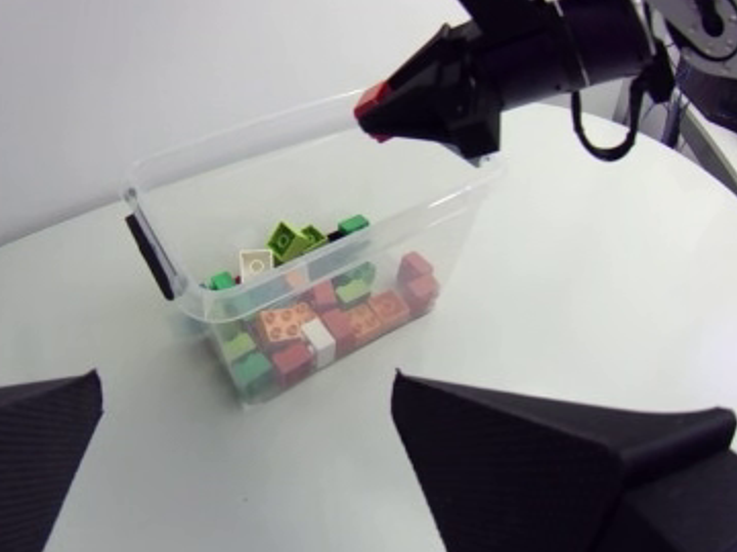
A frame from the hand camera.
**Question:** Am I right that the spot at pixel <222, 254> is closer to the camera than the spot at pixel <432, 113>, or not? (yes/no)
**Answer:** no

**Question:** Can you tell how far the spot at pixel <383, 307> is from the camera?
**Answer:** about 406 millimeters

**Question:** Depth check: which is nearer the camera, the spot at pixel <441, 3> or the spot at pixel <66, 246>?
**Answer:** the spot at pixel <66, 246>

**Question:** Relative to the camera, is the spot at pixel <379, 203> nearer than the spot at pixel <373, 383>? (yes/no)
**Answer:** no

**Question:** Based on this photo, what's the distance between the spot at pixel <66, 246> and the spot at pixel <441, 3>?
**Answer:** about 722 millimeters

